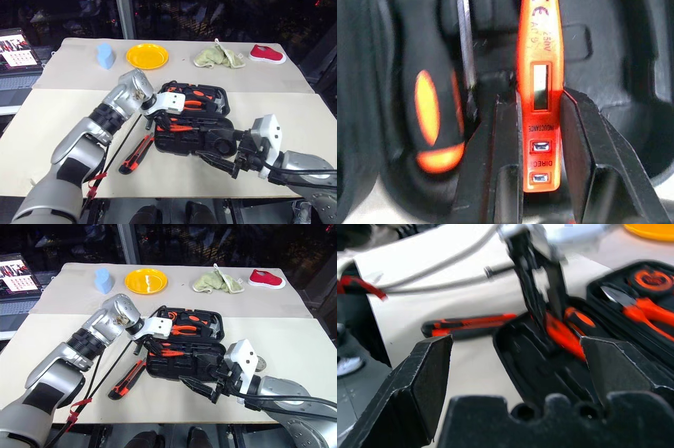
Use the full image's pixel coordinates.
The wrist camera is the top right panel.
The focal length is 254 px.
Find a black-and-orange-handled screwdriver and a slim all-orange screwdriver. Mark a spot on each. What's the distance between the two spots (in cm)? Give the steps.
Black-and-orange-handled screwdriver: pixel (433, 114), depth ≈ 10.5 cm
Slim all-orange screwdriver: pixel (539, 56), depth ≈ 9.0 cm
Offset in the image plane ≈ 4.8 cm
Depth offset = 10.5 - 9.0 = 1.5 cm
Distance = sqrt(offset in the image plane^2 + depth offset^2) = sqrt(4.8^2 + 1.5^2) = 5.0 cm
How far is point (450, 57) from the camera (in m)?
0.11
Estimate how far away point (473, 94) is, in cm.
11.3
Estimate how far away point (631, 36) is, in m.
0.12
